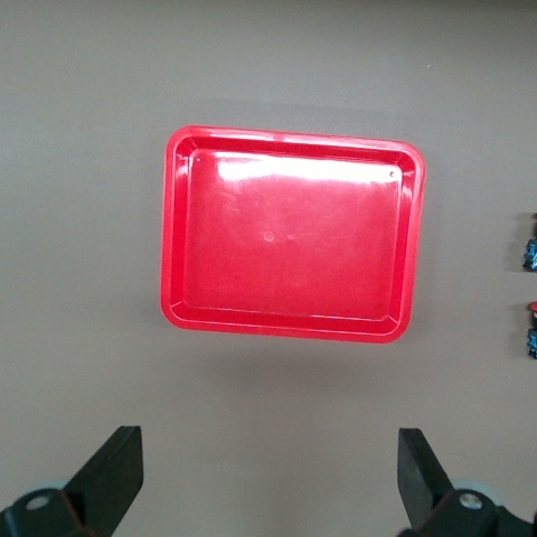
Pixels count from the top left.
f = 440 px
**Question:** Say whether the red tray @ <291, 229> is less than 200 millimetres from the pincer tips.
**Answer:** No

